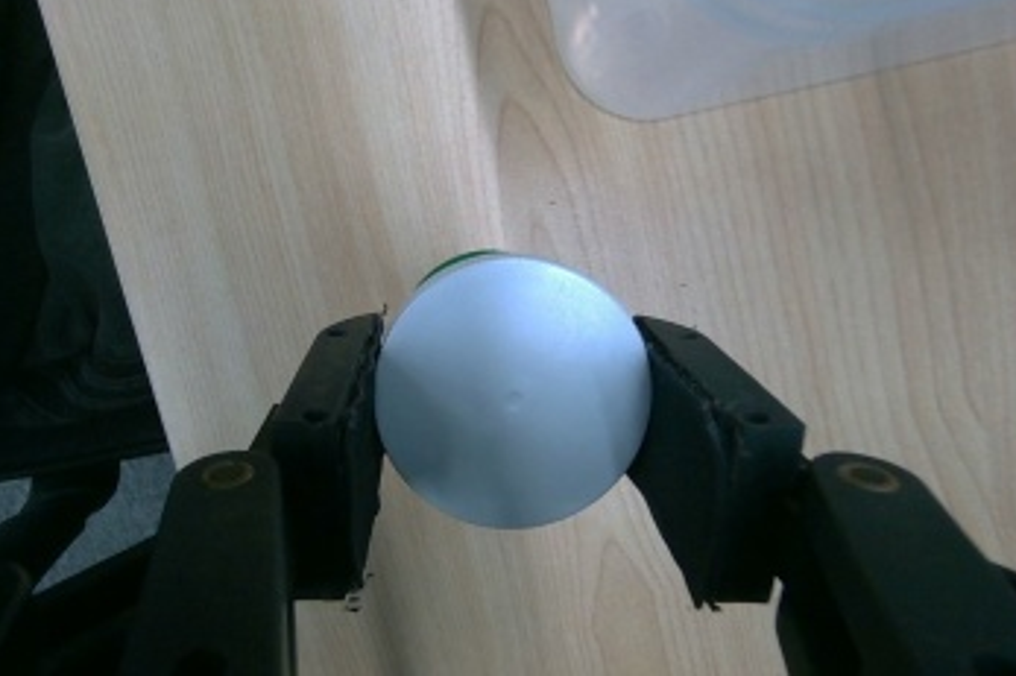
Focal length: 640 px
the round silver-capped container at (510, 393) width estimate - 1.5 in
